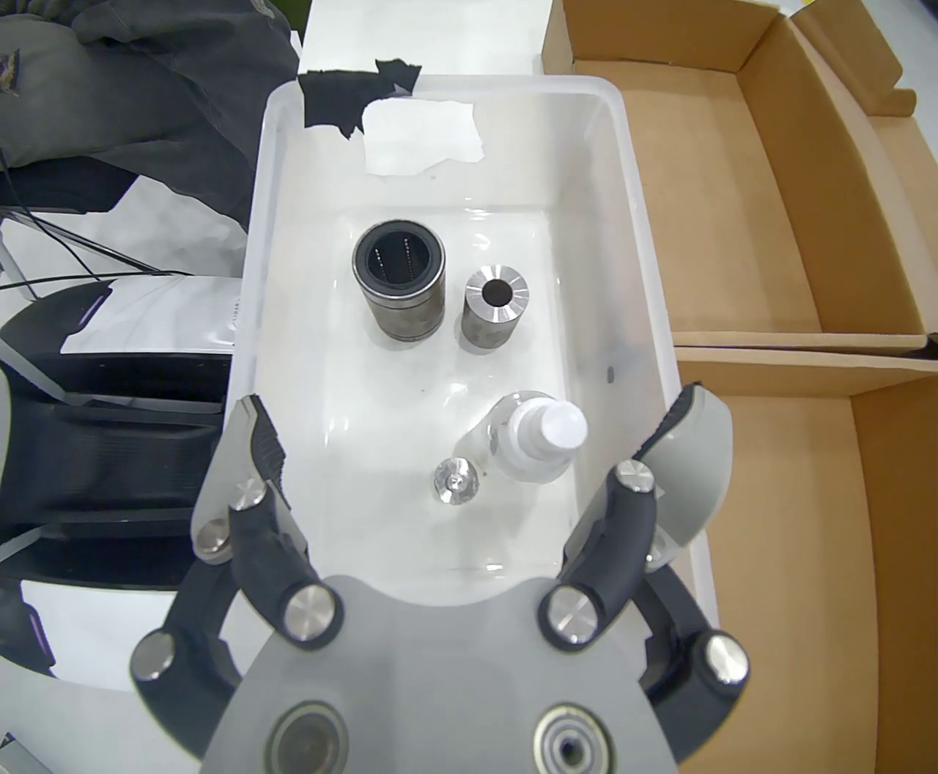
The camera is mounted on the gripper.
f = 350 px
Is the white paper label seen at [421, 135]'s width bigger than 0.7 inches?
yes

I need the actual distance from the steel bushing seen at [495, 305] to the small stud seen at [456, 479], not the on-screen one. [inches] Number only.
4.1

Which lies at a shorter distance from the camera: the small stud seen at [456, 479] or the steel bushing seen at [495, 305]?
small stud

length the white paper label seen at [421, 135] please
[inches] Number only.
2.8

